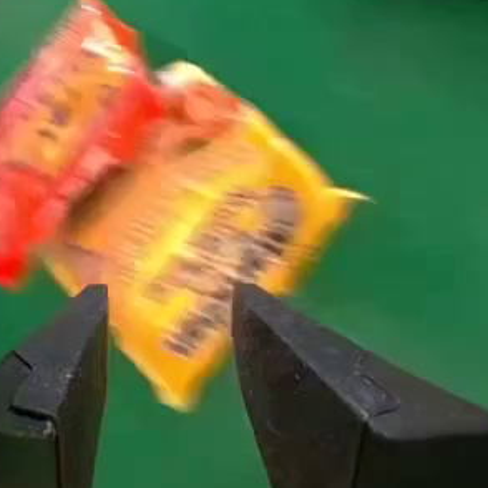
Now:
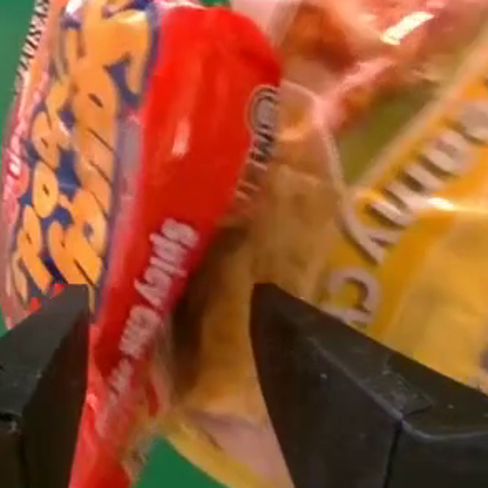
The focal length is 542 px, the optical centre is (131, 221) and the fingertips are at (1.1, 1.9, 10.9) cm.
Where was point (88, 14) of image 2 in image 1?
[100, 58]
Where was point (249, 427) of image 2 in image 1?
[98, 258]
